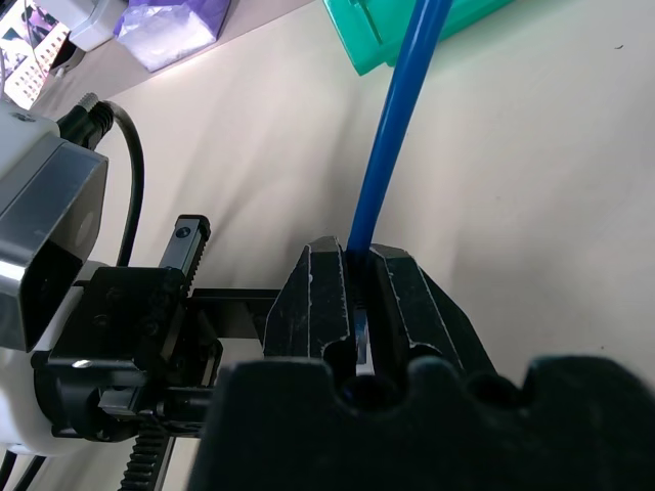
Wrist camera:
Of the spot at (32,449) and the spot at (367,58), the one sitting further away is the spot at (367,58).
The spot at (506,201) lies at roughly 14.6cm from the camera.
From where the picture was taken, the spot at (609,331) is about 11.4cm away.
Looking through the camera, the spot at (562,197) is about 13.6cm away.
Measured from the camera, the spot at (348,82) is 22.2cm away.
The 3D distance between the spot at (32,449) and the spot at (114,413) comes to 3.0cm.
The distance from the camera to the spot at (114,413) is 11.7cm.
